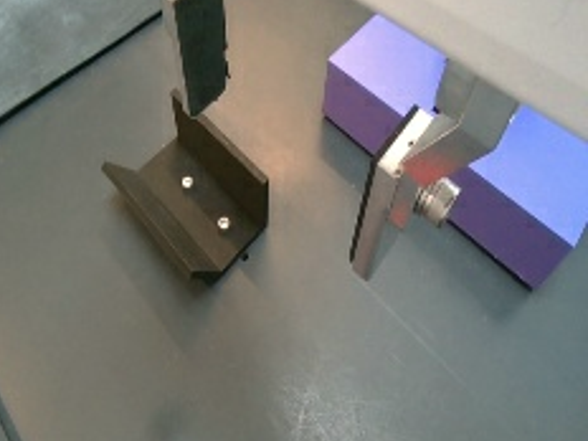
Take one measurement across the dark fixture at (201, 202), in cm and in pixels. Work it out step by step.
Real size ≈ 11.9 cm
Edges: (155, 156), (246, 247)
Apparent size = √((246 - 155)² + (247 - 156)²) = 129 px
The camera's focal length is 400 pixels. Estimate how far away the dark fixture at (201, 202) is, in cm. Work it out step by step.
Distance from the camera = focal length × real size / apparent size = 400 × 11.9 / 129 = 36.9 cm
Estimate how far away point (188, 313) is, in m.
0.32
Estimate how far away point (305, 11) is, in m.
0.50
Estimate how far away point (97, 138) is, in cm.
40.6
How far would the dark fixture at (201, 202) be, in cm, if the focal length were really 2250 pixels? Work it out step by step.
Distance from the camera = focal length × real size / apparent size = 2250 × 11.9 / 129 = 207.6 cm
